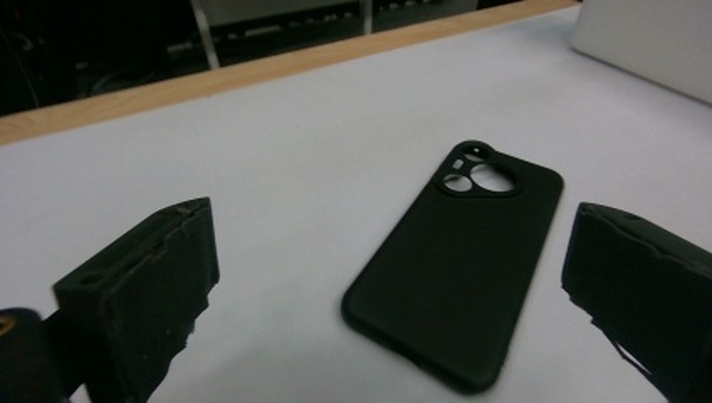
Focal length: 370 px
Operator: Determine the physical width of the black phone case @ (x=434, y=301). Reply in plain English.
Robot: For the black phone case @ (x=434, y=301), the width is 7.3 cm.
